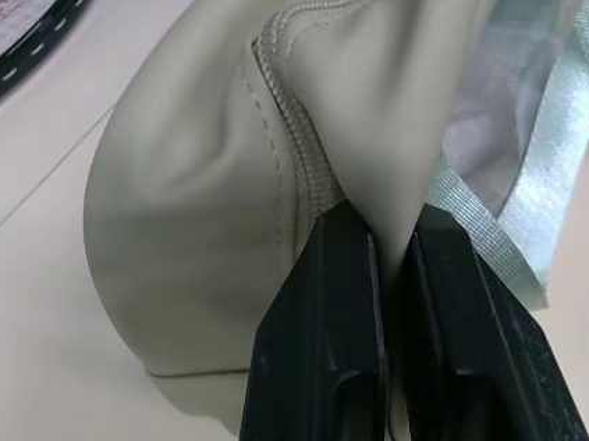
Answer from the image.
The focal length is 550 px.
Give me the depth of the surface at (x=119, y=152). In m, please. It's about 0.10 meters away.
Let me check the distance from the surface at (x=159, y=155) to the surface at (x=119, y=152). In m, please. Roughly 0.01 meters.
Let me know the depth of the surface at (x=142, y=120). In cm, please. It's roughly 10 centimeters from the lens.
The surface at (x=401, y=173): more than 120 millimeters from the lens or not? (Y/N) N
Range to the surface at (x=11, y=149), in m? Around 0.34 meters.
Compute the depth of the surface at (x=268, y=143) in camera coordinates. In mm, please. Close to 91 millimeters.
